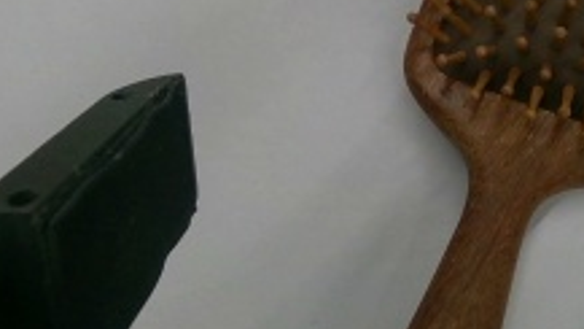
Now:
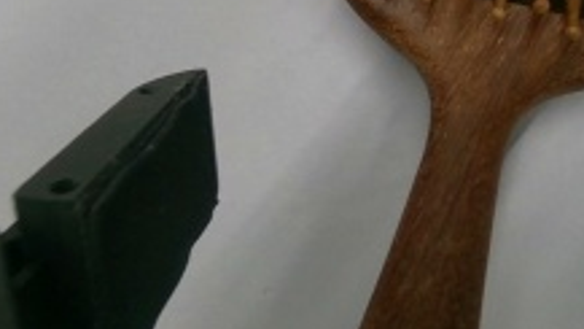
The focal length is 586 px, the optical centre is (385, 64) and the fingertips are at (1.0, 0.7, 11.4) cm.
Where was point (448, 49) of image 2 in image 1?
[487, 139]
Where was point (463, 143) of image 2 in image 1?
[493, 215]
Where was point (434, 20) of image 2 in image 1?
[479, 114]
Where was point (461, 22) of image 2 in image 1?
[500, 119]
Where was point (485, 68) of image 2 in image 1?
[516, 157]
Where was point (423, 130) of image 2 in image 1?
[461, 202]
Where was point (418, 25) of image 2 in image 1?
[466, 117]
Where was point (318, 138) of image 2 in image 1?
[372, 200]
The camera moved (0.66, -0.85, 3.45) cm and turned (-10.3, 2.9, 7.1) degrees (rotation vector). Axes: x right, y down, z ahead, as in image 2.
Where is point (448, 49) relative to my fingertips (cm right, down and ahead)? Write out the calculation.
In image 1: (487, 139)
Lens distortion: small
Without the rotation = (487, 139) rotated by (10.3, -2.9, -7.1) degrees = (458, 22)
Parallax in y = 22 − 49 = -27 px
Pixels from centre = 22 − 64 = -42 px
Depth = (focal length × move down − pixels from centre × move ahead) / parallax = (586 × (-0.85) − (-42) × 3.45) / (-27) = (-498.1 − (-144.9)) / (-27) = -353.2 / (-27) = 13.1 cm
Right of the camera = (x − centre x) × depth / focal length = (448 − 385) × 13.1 / 586 = 1.4 cm
Down from the camera = (y − centre y) × depth / focal length = (49 − 64) × 13.1 / 586 = -0.3 cm
From the fingertips = (right, down, depth) − fingertips = (1.4, -0.3, 13.1) − (1.0, 0.7, 11.4) = (0.4, -1.0, 1.7) cm
Is that point where the fingertips would close? no
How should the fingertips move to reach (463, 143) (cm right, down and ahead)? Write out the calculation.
In image 1: (493, 215)
Lens distortion: small
Without the rotation = (493, 215) rotated by (10.3, -2.9, -7.1) degrees = (471, 94)
Parallax in y = 94 − 143 = -49 px
Pixels from centre = 94 − 64 = 30 px
Depth = (focal length × move down − pixels from centre × move ahead) / parallax = (586 × (-0.85) − 30 × 3.45) / (-49) = (-498.1 − 103.5) / (-49) = -601.6 / (-49) = 12.3 cm
Right of the camera = (x − centre x) × depth / focal length = (463 − 385) × 12.3 / 586 = 1.6 cm
Down from the camera = (y − centre y) × depth / focal length = (143 − 64) × 12.3 / 586 = 1.7 cm
From the fingertips = (right, down, depth) − fingertips = (1.6, 1.7, 12.3) − (1.0, 0.7, 11.4) = (0.6, 1.0, 0.9) cm
Is that point where the fingertips would close? maybe
